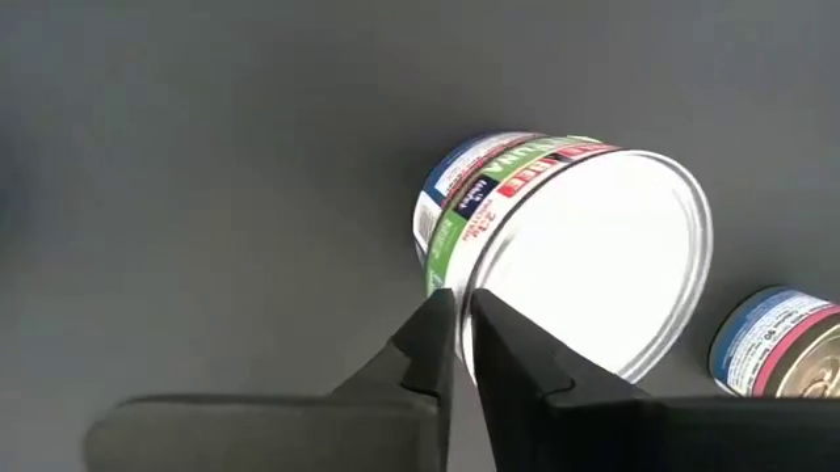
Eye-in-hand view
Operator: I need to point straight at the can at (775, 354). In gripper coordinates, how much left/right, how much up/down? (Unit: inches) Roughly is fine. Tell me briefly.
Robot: Move 7 in to the right and 3 in down.
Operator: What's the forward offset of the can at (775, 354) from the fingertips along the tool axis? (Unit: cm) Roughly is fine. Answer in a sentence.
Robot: In the pointing direction, the distance still to close between the jaws and the can at (775, 354) is 10 cm.
